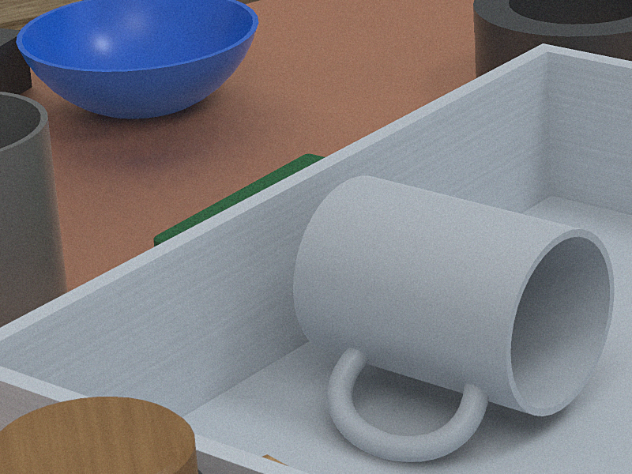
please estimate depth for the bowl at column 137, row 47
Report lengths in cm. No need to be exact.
about 136 centimeters

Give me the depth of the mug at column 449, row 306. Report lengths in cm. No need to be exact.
about 93 centimeters

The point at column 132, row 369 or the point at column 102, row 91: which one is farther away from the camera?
the point at column 102, row 91

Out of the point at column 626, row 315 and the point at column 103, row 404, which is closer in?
the point at column 103, row 404

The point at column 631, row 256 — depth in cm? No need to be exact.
about 110 centimeters

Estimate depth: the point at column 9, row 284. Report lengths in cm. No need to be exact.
about 106 centimeters

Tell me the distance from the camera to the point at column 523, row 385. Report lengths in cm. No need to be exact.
about 97 centimeters

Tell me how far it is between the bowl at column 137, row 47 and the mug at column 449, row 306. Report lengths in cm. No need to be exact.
about 48 centimeters

